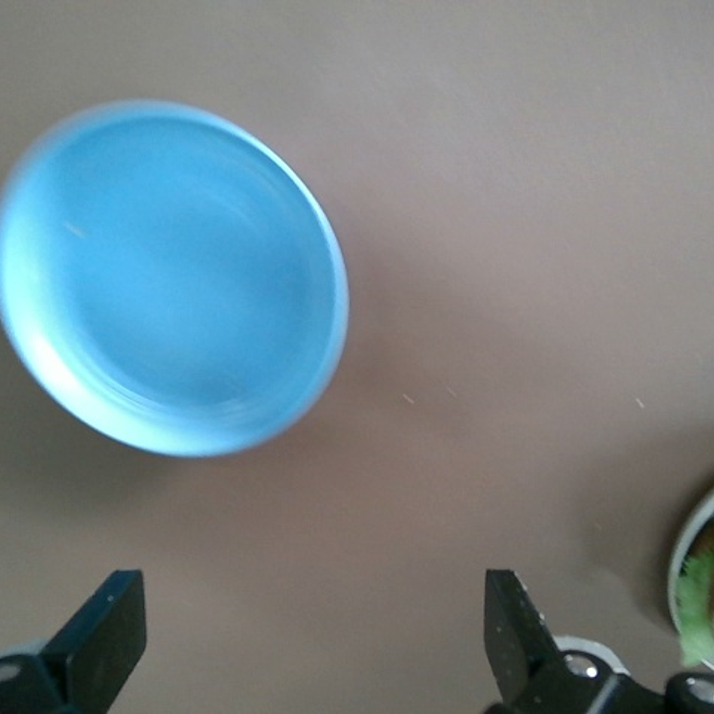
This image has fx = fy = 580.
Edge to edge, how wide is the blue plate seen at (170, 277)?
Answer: 8.6 in.
